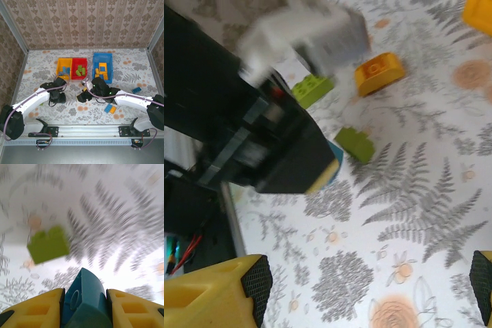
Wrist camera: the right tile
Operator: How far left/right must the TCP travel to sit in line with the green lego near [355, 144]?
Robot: Left: 1.2 centimetres.
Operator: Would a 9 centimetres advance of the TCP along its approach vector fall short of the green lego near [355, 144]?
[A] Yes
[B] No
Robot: A
